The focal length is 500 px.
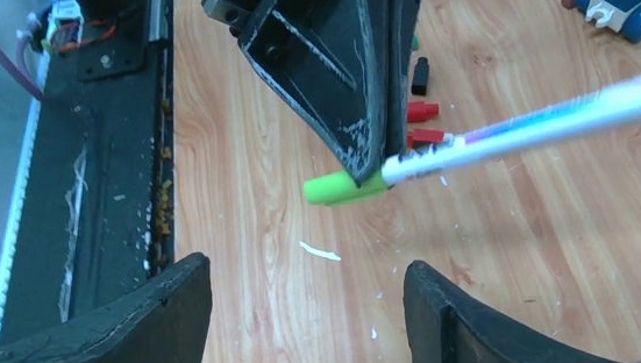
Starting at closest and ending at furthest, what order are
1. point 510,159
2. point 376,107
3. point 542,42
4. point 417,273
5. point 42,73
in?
point 417,273, point 376,107, point 510,159, point 542,42, point 42,73

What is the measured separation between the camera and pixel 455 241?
0.346 m

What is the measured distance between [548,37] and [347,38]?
0.296 meters

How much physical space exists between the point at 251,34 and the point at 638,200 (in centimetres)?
28.7

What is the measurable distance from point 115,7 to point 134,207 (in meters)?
0.234

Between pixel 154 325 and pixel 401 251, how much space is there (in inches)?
10.54

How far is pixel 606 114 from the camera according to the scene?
0.441 ft

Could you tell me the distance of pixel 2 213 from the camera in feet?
1.406

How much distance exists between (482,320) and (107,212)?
1.246 ft

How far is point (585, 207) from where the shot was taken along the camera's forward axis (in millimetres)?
342

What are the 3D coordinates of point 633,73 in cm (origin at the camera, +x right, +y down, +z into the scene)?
(24.6, -8.4, 39.1)

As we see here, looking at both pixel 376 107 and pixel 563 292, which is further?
pixel 563 292

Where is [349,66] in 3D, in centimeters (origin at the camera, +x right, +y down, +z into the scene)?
(1.2, -4.5, 20.0)

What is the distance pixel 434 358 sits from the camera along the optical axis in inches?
4.14

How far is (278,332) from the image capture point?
335mm

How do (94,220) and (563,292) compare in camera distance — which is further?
(94,220)

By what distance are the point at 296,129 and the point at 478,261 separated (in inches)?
7.18

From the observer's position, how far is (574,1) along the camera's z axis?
43.1 cm

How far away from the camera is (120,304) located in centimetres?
10.3

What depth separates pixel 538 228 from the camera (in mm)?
340

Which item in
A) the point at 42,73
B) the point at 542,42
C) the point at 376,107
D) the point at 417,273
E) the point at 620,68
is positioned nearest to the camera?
the point at 417,273

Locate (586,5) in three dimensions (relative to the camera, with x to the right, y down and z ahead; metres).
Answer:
(0.223, -0.147, 0.419)

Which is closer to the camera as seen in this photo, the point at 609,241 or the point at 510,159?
the point at 609,241
